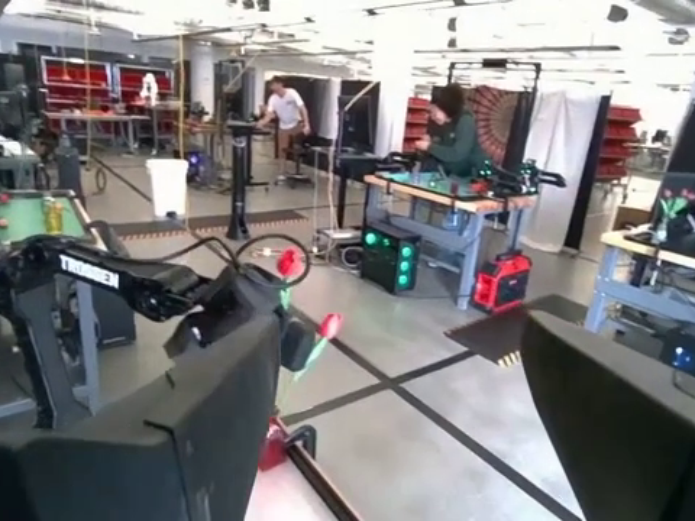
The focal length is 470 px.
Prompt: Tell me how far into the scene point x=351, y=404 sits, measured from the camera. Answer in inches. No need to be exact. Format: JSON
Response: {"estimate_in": 95}

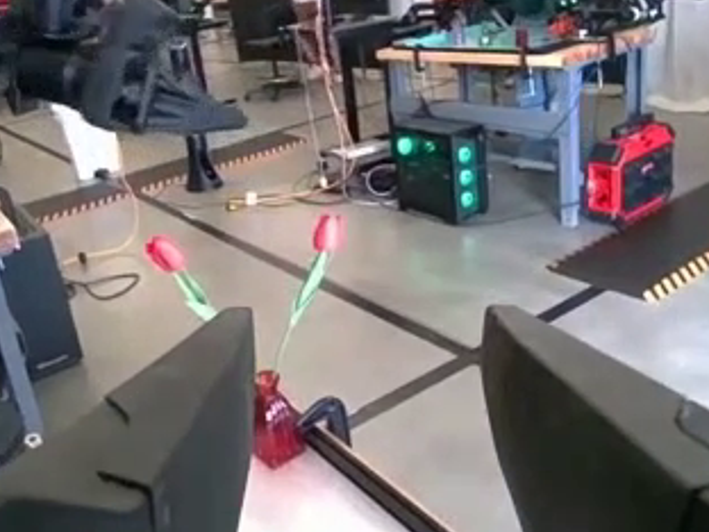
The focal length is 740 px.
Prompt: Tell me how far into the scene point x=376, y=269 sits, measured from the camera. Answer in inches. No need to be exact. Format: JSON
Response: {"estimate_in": 136}

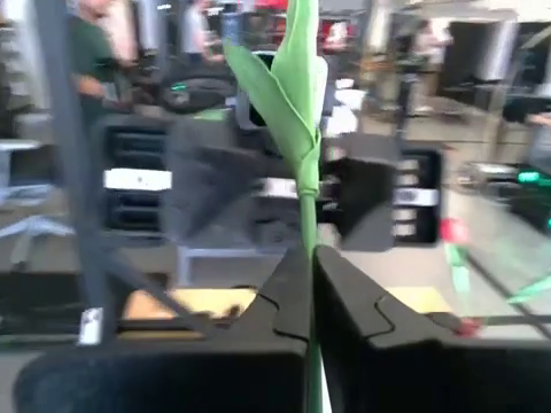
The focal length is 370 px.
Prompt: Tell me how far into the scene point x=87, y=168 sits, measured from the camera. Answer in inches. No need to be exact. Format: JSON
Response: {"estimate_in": 22}

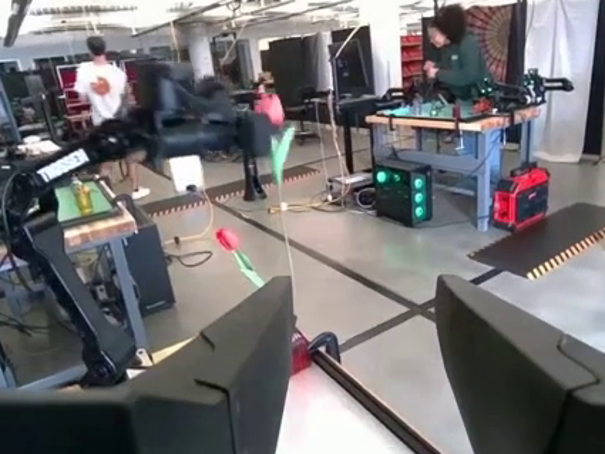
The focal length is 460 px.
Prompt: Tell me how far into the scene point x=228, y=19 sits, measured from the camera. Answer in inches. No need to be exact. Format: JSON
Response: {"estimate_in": 200}

